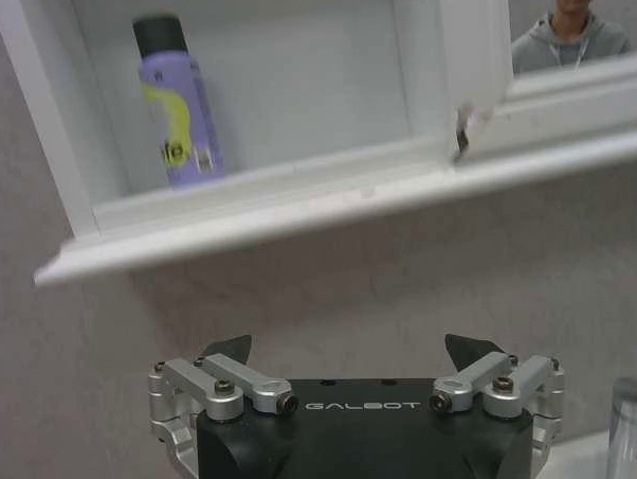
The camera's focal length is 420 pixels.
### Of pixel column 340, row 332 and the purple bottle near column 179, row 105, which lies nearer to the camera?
the purple bottle near column 179, row 105

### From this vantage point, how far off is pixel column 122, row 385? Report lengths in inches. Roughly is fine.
17 inches

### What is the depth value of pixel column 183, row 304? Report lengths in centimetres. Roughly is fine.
42 centimetres

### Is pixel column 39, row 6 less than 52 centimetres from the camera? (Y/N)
Y

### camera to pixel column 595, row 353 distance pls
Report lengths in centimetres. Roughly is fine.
49 centimetres

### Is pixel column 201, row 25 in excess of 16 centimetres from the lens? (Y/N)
Y

